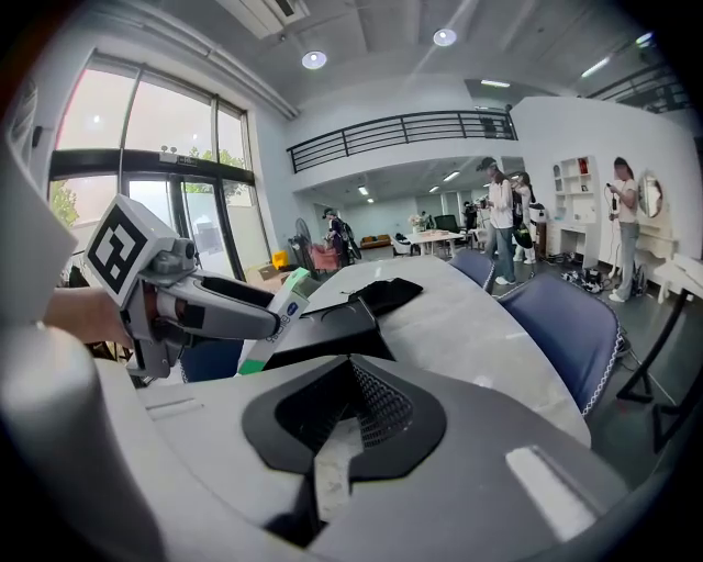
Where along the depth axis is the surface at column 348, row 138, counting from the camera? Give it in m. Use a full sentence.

The estimated depth of the surface at column 348, row 138 from the camera is 3.340 m.

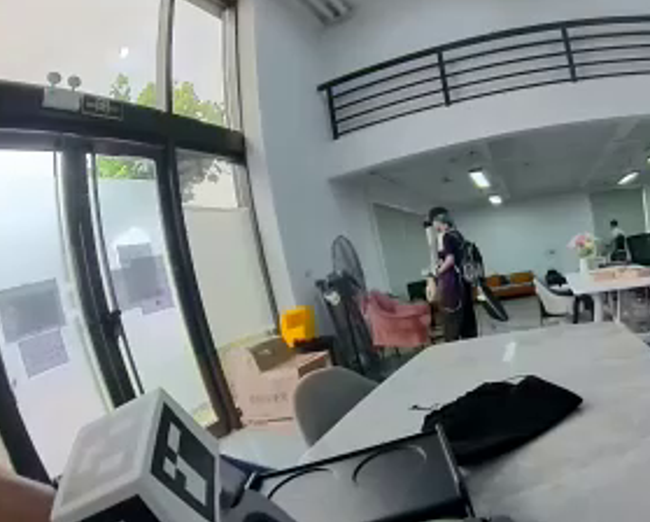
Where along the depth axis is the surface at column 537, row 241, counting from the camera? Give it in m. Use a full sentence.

The estimated depth of the surface at column 537, row 241 from the camera is 4.879 m.

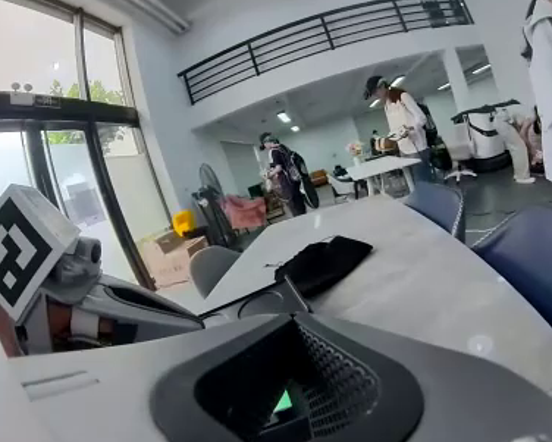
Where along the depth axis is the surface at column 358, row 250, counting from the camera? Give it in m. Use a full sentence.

The estimated depth of the surface at column 358, row 250 from the camera is 0.541 m.

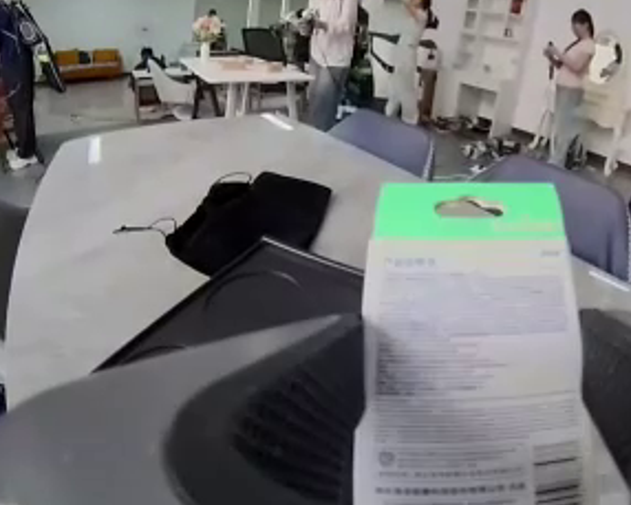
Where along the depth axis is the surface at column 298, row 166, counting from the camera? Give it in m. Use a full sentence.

The estimated depth of the surface at column 298, row 166 from the camera is 0.703 m.

